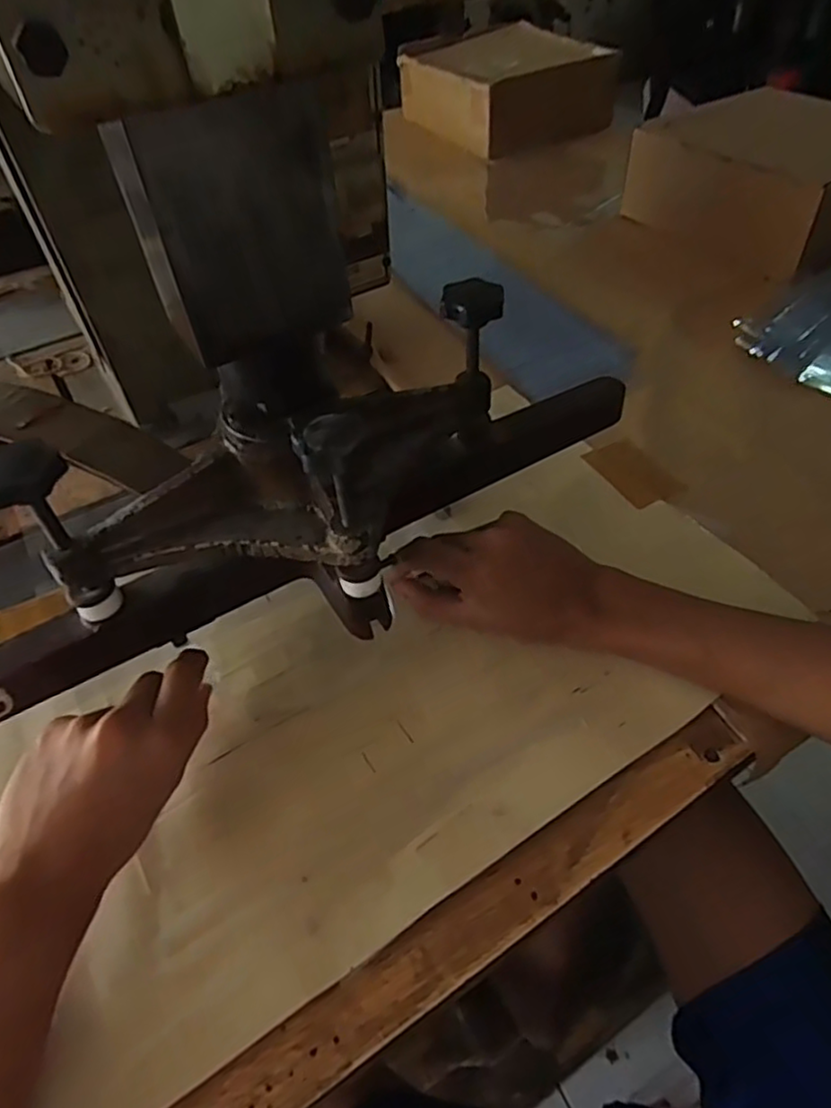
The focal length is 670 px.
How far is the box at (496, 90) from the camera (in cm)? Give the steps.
Edges: (401, 112), (620, 55)
True size ≈ 36.8 cm
Size in the image = √((620 − 401)² + (112 − 55)²) = 226 px
Distance from the camera = focal length × true size / size in the image = 670 × 36.8 / 226 = 109.1 cm
